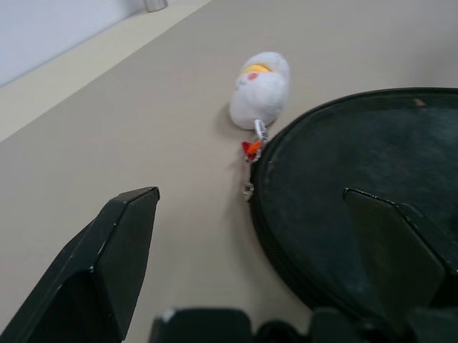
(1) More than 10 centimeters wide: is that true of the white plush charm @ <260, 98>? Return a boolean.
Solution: false
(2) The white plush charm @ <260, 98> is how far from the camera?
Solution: approx. 0.222 meters
